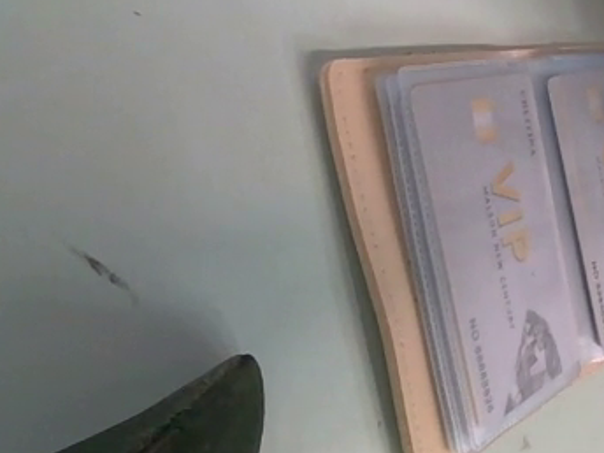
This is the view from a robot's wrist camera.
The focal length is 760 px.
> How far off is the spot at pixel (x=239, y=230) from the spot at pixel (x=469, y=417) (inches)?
3 in
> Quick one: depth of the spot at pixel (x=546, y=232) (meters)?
0.21 m
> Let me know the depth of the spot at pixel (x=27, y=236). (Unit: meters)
0.13 m
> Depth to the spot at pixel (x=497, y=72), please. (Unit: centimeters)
20 cm
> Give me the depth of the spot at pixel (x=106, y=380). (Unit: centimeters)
14 cm
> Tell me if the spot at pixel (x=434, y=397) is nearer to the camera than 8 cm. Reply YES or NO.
NO
